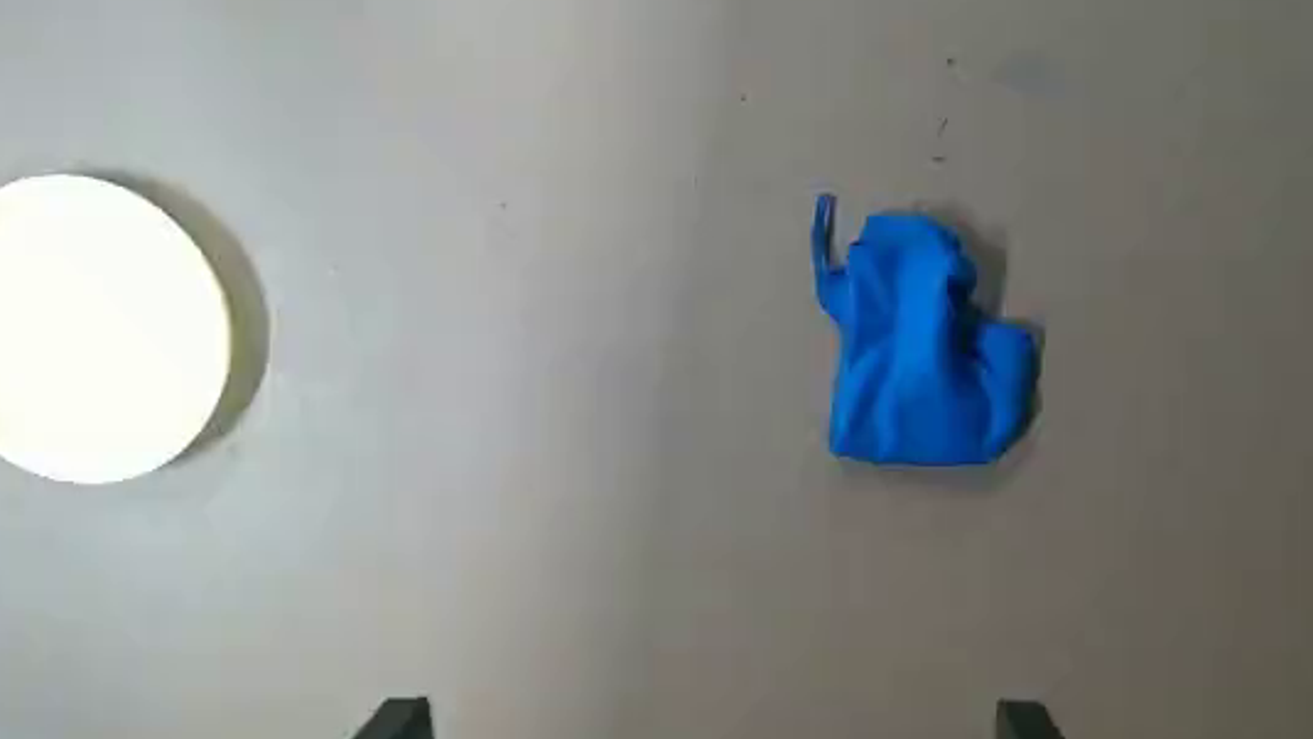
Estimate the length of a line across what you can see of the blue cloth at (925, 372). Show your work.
Real size: about 14.4 cm
Opposite edges: (925, 217), (925, 462)
Size in the image = 462 - 217 = 245 px
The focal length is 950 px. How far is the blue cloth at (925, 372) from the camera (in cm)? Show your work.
Depth = focal length * real size / size in the image = 950 * 14.4 / 245 = 55.8 cm
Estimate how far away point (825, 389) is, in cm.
57.7
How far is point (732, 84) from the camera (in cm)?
55.4
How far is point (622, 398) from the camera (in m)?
0.581
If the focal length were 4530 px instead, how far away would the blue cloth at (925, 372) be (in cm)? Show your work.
Depth = focal length * real size / size in the image = 4530 * 14.4 / 245 = 266.3 cm
